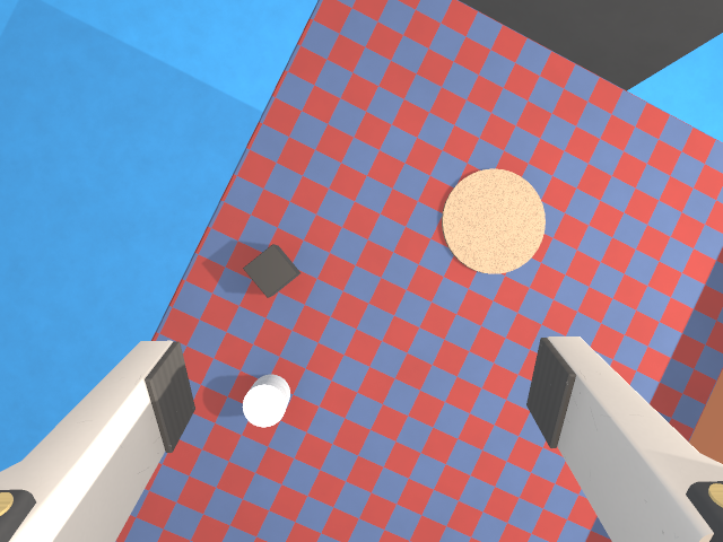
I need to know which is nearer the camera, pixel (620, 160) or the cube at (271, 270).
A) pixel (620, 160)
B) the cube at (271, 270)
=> B) the cube at (271, 270)
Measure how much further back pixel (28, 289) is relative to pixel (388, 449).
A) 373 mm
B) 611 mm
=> B) 611 mm
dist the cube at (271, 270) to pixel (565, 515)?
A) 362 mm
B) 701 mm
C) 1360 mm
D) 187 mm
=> A) 362 mm
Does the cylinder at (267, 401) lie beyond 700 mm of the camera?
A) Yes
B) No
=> B) No
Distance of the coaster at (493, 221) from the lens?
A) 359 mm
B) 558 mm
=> A) 359 mm
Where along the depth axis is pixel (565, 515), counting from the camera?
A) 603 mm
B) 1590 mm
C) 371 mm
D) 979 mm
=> C) 371 mm
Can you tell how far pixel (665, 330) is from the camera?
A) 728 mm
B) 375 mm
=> B) 375 mm
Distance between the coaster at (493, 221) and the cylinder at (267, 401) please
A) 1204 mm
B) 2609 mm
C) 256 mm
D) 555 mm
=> C) 256 mm
